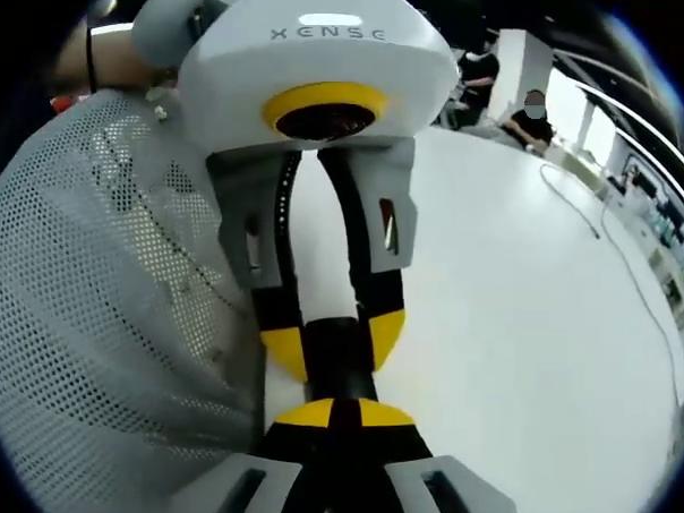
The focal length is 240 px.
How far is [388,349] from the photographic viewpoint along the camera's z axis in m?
0.132

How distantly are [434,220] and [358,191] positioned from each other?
193 mm

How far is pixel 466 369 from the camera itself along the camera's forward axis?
14.2 centimetres

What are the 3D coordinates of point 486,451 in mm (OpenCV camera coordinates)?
(97, 124, 96)

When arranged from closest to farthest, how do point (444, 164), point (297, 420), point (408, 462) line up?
point (408, 462) < point (297, 420) < point (444, 164)

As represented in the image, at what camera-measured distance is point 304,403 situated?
0.128 meters

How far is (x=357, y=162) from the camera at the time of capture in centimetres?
9.6

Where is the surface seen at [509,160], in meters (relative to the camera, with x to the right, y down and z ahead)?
(0.458, -0.283, 0.511)

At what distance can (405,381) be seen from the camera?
139 mm

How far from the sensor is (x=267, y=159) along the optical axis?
89 millimetres

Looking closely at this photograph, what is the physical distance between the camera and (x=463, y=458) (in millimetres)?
96

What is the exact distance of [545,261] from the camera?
0.227 meters

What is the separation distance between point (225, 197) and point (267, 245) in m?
0.029

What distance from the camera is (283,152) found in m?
0.089

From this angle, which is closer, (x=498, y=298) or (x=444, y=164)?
(x=498, y=298)

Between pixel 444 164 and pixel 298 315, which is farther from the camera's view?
pixel 444 164

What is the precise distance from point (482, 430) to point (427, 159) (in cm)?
43.0

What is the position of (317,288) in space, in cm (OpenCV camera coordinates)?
(-2.0, 2.6, 19.2)

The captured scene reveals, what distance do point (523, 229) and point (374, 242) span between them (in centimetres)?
29.6

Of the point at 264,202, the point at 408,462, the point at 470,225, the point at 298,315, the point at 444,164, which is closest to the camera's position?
the point at 408,462

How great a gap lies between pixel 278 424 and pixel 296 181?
30.1 centimetres

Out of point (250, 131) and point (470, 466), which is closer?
point (250, 131)

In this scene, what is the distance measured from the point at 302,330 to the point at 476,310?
5.67 inches
